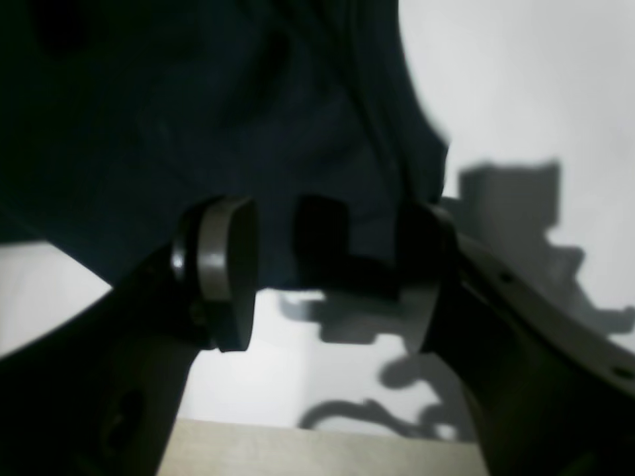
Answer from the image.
So how far away from us is the table at pixel (592, 86) in this picture (inches)?
6
How far is the table at pixel (592, 86) away from the spot at (43, 141) (inches)?
11
Quick check: how far is the spot at (221, 45) from the spot at (11, 48) (inches)?
4
If I drew a straight line from the spot at (29, 54) to the spot at (295, 178), how long would it be (inches)?
6
Estimate how far from the lens the spot at (560, 219) is. Give it in inches.
7
Give me the depth of the spot at (43, 141). Give it in inches.
7
So how far away from us is the spot at (295, 178) in this picture (inches)?
7
What's the z-distance of the spot at (221, 45) from the camera (inches)?
7
